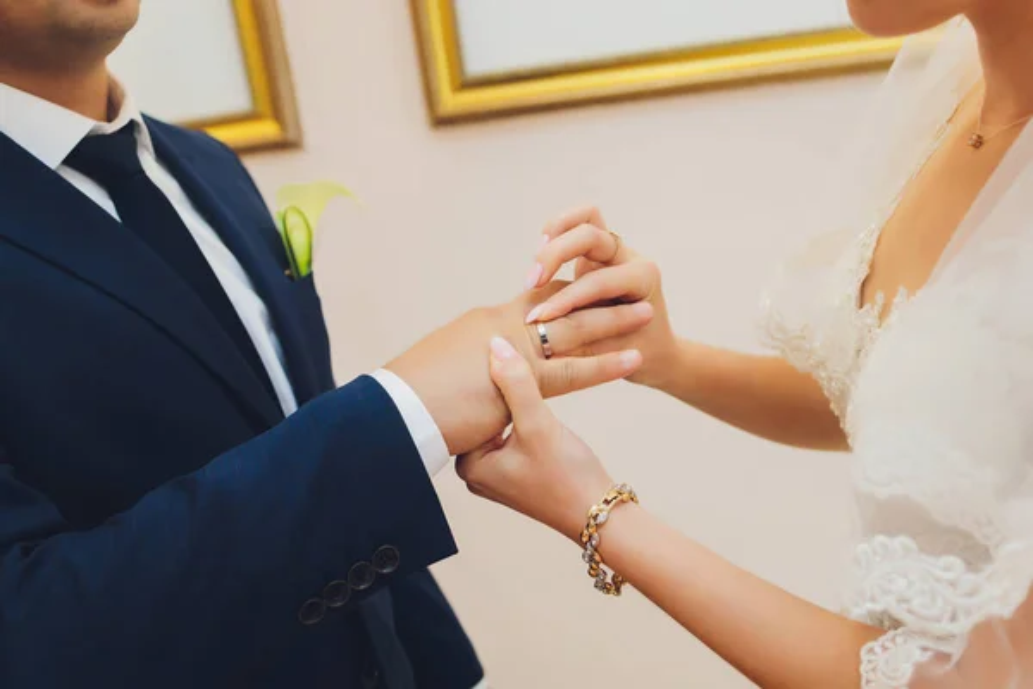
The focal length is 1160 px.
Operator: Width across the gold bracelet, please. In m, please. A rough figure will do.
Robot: approx. 0.01 m
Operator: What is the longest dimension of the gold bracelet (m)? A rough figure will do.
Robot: approx. 0.07 m
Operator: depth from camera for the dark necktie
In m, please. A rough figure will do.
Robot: approx. 0.75 m
